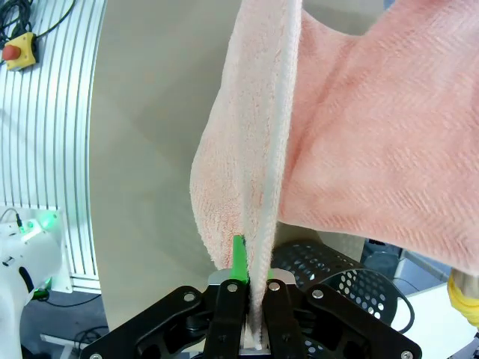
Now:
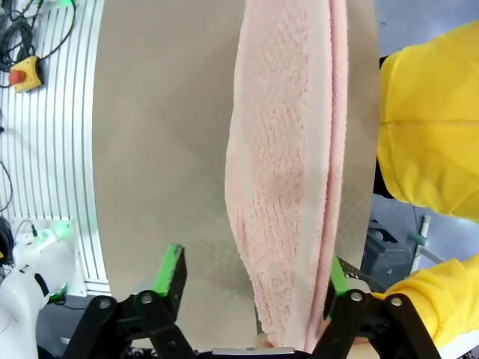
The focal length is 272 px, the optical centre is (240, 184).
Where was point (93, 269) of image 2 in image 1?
[79, 264]
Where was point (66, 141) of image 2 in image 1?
[57, 125]
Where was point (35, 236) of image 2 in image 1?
[19, 226]
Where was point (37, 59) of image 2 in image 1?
[34, 36]
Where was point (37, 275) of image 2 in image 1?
[21, 269]
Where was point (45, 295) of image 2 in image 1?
[29, 290]
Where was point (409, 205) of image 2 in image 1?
hidden
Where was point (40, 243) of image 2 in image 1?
[24, 234]
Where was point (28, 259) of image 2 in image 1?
[12, 251]
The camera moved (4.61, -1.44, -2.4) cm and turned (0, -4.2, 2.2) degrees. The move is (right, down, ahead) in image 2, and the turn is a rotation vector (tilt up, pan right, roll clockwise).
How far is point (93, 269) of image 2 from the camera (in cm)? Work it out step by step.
Match in image 1: (79, 264)
Lens distortion: too large to triangulate
Depth ≈ 66.8 cm
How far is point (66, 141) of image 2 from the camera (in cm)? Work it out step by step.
Match in image 1: (57, 125)
Lens distortion: too large to triangulate
Depth ≈ 59.1 cm
